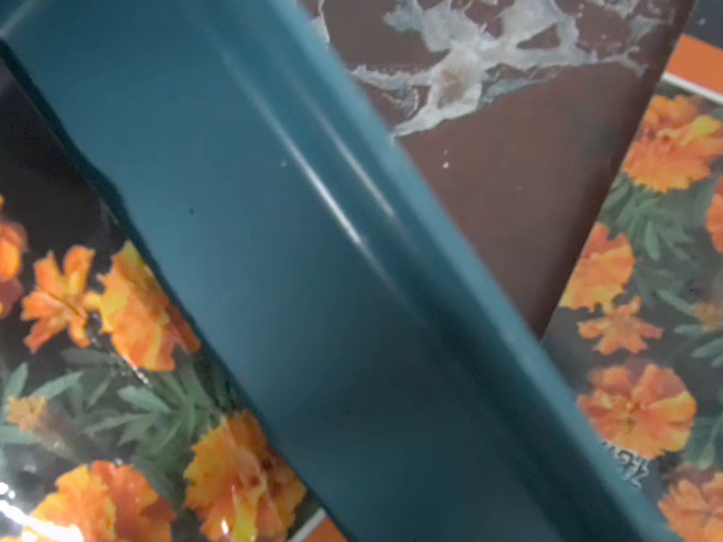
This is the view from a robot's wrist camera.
Input: Give the depth of the spot at [620, 332] relative to the camera.
1: 3.1 inches
2: 14.3 inches
3: 6.6 inches
4: 31.0 inches
Output: 3
Input: Which one's further back, the spot at [36, 538] or the spot at [656, 227]?
1: the spot at [36, 538]
2: the spot at [656, 227]
Output: 2
Input: How far off is the spot at [633, 35] from whoever took this picture?
1: 32.1 inches
2: 15.3 inches
3: 3.4 inches
4: 7.2 inches
Output: 4
Input: How far into the scene is the spot at [573, 63], counting from the camera?
1: 3.7 inches
2: 14.3 inches
3: 28.3 inches
4: 7.3 inches
Output: 4
Input: the spot at [452, 146] further than 3 inches from cam
1: Yes
2: No
Output: 1
Input: the depth at the spot at [569, 142]?
1: 14.3 inches
2: 7.2 inches
Output: 2
